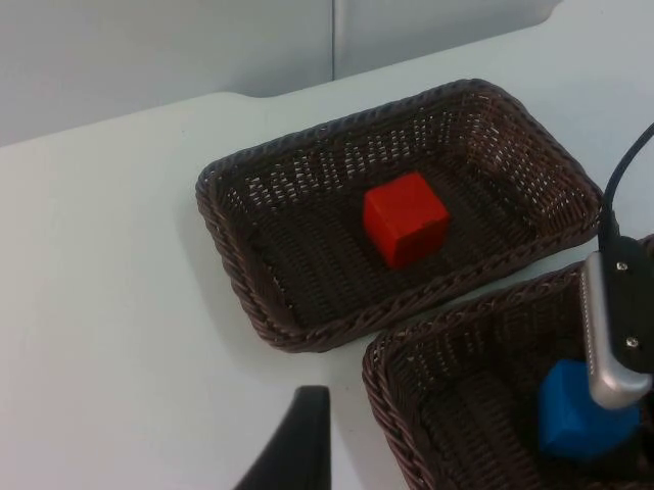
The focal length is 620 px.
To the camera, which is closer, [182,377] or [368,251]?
[182,377]

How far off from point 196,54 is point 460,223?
0.308m

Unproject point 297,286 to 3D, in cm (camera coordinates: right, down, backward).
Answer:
(-2.7, 2.5, -50.9)

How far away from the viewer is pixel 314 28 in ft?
2.144

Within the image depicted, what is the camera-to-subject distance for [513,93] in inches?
26.22

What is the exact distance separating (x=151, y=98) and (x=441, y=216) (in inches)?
13.35

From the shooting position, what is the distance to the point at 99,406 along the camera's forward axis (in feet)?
1.532

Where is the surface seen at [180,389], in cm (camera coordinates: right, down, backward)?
(-11.4, 10.1, -47.5)

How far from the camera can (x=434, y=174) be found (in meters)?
0.582

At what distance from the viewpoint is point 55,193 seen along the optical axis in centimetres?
58.7

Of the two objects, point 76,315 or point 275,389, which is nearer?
point 275,389

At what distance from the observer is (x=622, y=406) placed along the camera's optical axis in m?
0.293

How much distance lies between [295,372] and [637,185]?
1.204ft

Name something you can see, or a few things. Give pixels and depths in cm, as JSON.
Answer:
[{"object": "blue cube", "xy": [577, 413], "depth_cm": 39.6}]

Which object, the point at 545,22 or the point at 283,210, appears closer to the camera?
the point at 283,210

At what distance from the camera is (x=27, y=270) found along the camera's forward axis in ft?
1.765

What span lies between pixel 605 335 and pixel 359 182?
0.308m

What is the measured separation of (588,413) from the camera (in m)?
0.396
